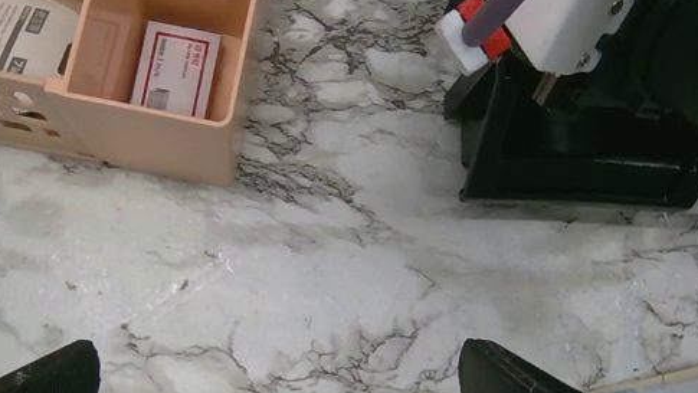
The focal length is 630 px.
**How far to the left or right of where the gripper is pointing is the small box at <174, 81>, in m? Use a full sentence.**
The left/right displacement of the small box at <174, 81> relative to the tool tip is 0.058 meters to the left.

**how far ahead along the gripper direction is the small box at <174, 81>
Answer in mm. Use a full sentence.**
Depth-wise, along the approach, the small box at <174, 81> lies in front of the fingers by 190 millimeters.

